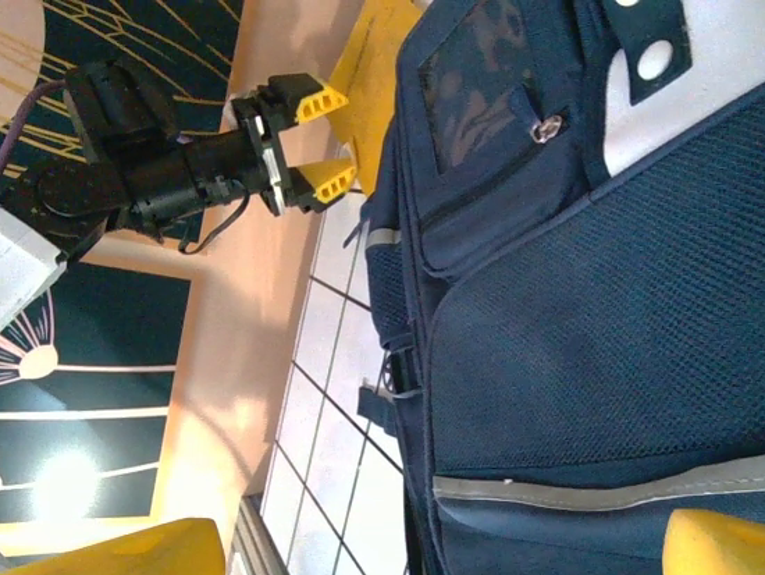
In the plane normal to the approach direction, the tool must move to align with the bag at (618, 215) by 65 mm to the right and 26 mm up.
The bag at (618, 215) lies at roughly 193 mm from the camera.
